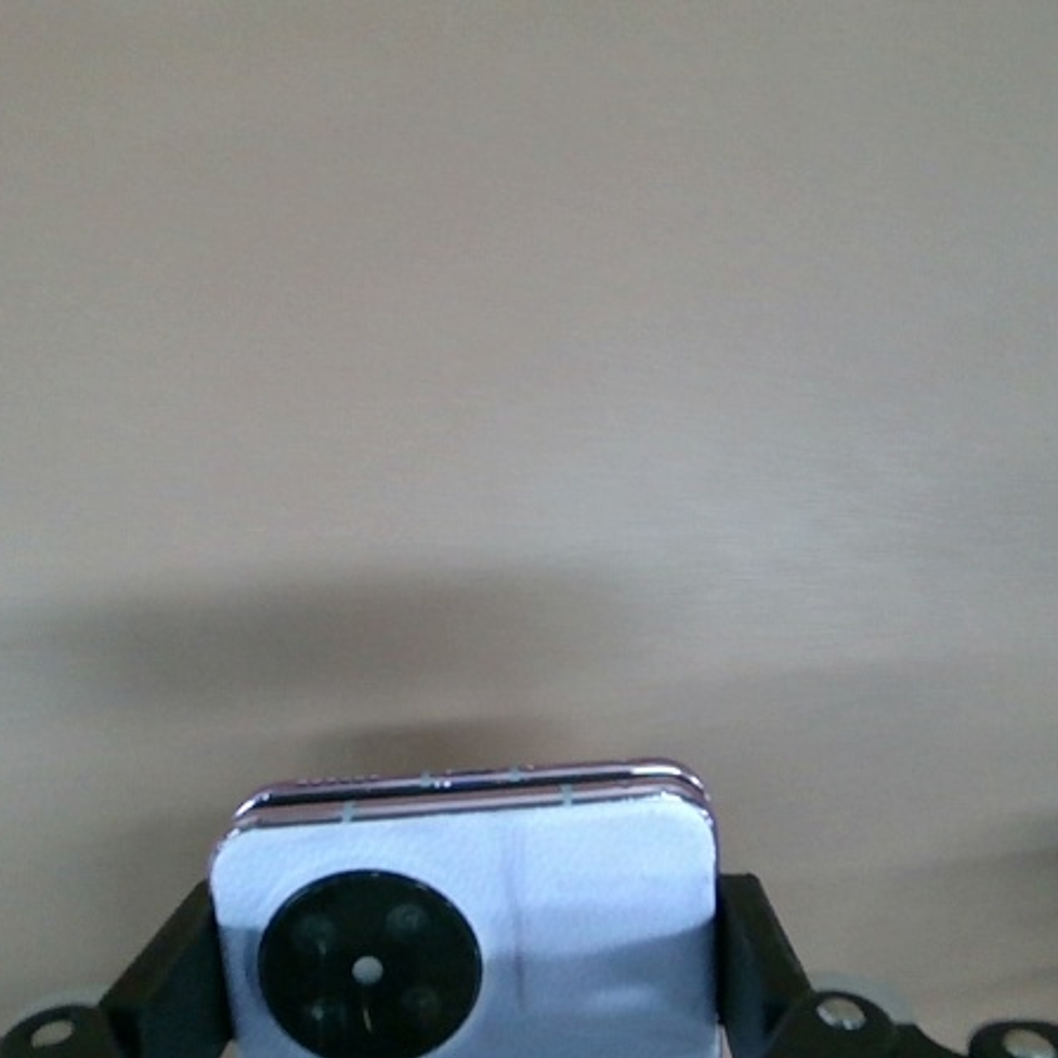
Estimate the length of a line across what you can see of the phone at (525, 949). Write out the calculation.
Physical size ~ 7.2 cm
Edges: (223, 953), (712, 947)
Size in pixels = sqrt((712 - 223)**2 + (953 - 947)**2) = 489 px
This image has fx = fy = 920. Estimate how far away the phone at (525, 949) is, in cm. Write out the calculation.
Distance = focal length * physical size / size in pixels = 920 * 7.2 / 489 = 13.5 cm
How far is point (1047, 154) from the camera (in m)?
0.24
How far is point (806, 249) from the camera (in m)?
0.24
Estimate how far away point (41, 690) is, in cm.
23.9
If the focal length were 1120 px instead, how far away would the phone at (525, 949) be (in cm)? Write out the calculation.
Distance = focal length * physical size / size in pixels = 1120 * 7.2 / 489 = 16.5 cm
